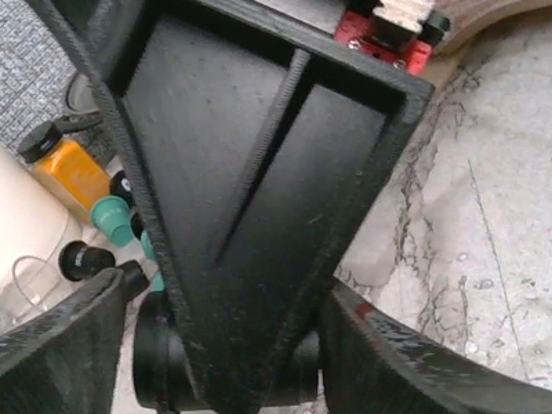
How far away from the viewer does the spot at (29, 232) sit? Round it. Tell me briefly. The distance from the camera to the spot at (29, 232) is 0.46 m.
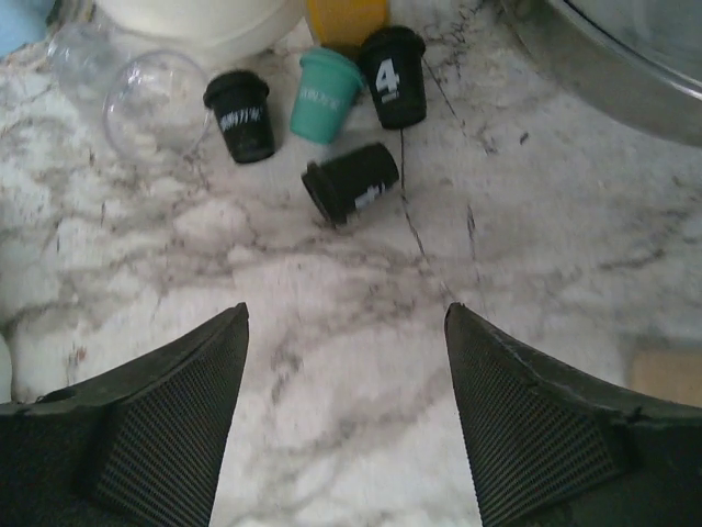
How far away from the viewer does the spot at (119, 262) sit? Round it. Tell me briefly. The distance from the camera to the spot at (119, 262) is 0.25 m.
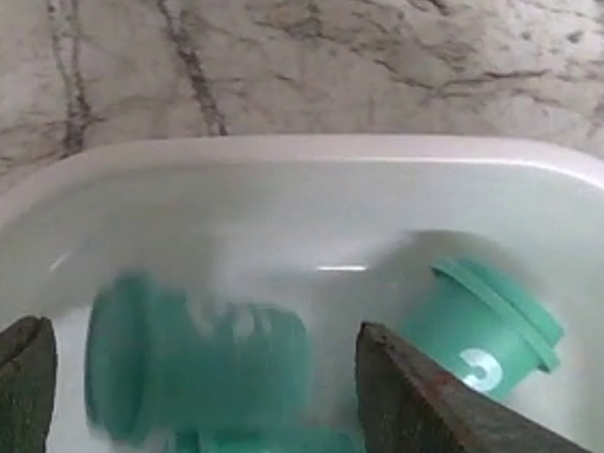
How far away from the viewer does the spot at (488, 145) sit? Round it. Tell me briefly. The distance from the camera to the spot at (488, 145) is 0.17 m.
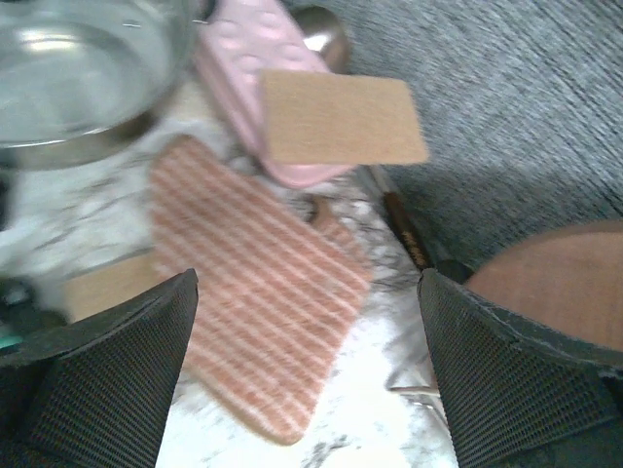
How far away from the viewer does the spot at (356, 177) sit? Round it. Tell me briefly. The distance from the camera to the spot at (356, 177) is 0.42 m.
